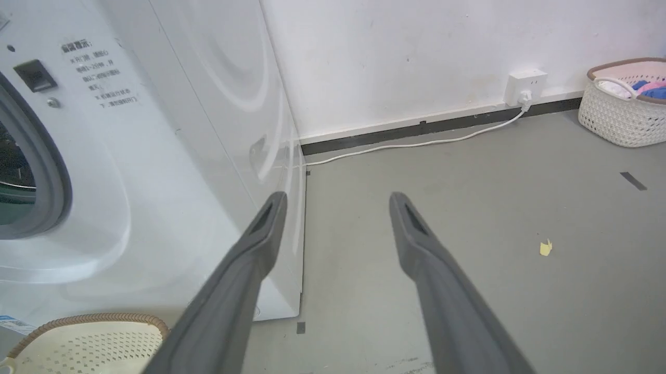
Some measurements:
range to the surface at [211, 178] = 9.4 inches.
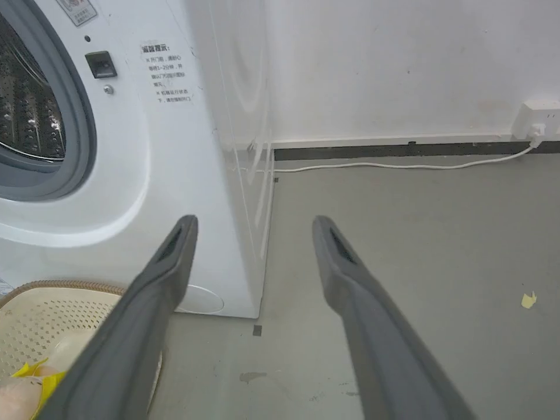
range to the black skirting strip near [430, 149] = 33.2 inches.
